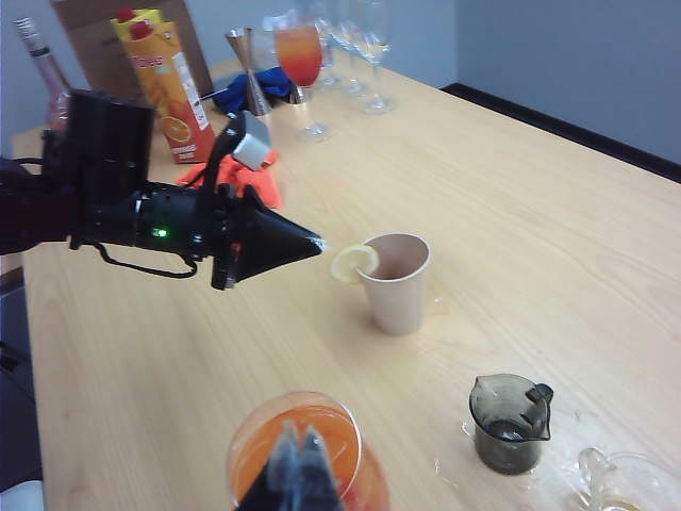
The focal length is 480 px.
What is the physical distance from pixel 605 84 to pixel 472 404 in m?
1.987

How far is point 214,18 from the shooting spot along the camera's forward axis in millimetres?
1801

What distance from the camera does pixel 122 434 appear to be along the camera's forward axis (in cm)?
47.9

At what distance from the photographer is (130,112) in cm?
33.9

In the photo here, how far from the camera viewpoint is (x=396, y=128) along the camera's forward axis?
88.2 centimetres

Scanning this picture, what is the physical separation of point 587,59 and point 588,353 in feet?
6.147

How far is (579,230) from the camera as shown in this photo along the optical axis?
59.7 cm

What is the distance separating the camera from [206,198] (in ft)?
1.215

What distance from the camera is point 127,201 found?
35.9cm

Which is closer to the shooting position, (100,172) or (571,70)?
(100,172)

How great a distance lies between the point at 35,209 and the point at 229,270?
0.134m

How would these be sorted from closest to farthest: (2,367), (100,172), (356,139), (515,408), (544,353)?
(100,172)
(515,408)
(544,353)
(356,139)
(2,367)

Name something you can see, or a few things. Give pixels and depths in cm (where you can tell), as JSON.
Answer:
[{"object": "juice carton", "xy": [161, 75], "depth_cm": 76.2}, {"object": "orange cloth", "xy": [229, 176]}]

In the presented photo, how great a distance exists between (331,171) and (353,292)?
0.291m

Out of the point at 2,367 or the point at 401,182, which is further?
the point at 2,367

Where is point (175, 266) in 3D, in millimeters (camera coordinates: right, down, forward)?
(-238, 18, 672)

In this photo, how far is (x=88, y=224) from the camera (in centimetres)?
35.2

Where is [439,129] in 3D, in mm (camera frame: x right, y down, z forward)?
(164, -219, 852)
